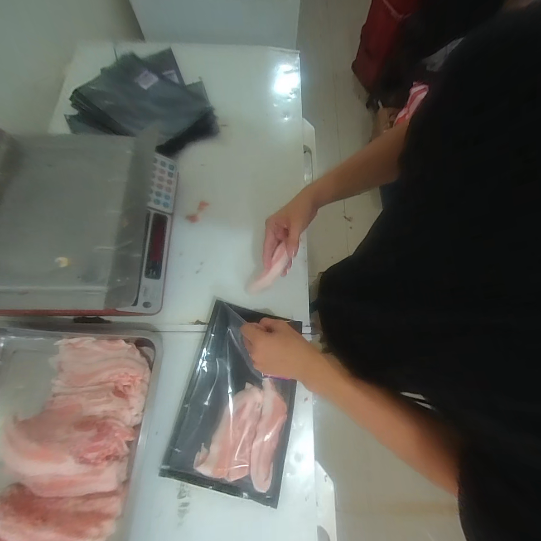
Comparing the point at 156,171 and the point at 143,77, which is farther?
the point at 143,77

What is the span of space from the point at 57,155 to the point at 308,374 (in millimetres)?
622

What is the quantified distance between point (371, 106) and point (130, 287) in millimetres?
2128

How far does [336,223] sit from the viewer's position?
168.9cm

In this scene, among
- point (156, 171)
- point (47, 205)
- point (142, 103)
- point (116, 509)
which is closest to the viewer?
point (116, 509)

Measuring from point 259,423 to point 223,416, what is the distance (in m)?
0.07

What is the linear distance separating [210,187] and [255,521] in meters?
0.65

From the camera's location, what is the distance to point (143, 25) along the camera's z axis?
3.629 feet

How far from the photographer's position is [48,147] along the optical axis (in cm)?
50.8

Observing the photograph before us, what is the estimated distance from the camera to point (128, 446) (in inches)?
16.41

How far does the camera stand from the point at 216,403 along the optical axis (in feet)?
1.55

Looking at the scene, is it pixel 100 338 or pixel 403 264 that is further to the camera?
pixel 100 338

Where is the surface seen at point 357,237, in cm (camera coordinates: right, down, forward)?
(57.2, -21.9, 168.6)

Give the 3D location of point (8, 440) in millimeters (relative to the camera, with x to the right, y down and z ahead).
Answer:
(-375, 243, 368)

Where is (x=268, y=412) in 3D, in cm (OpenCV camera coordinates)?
(-0.5, 25.8, 46.4)

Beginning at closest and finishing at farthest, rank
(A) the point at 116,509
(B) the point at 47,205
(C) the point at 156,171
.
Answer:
(A) the point at 116,509 → (B) the point at 47,205 → (C) the point at 156,171

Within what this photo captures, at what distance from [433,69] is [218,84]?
1253mm

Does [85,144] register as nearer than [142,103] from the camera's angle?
Yes

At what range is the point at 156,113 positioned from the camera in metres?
0.68

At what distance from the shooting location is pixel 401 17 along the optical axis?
4.898 feet

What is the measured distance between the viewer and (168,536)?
41.1cm

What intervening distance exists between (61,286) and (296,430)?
472 millimetres

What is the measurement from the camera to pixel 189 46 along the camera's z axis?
0.72 metres
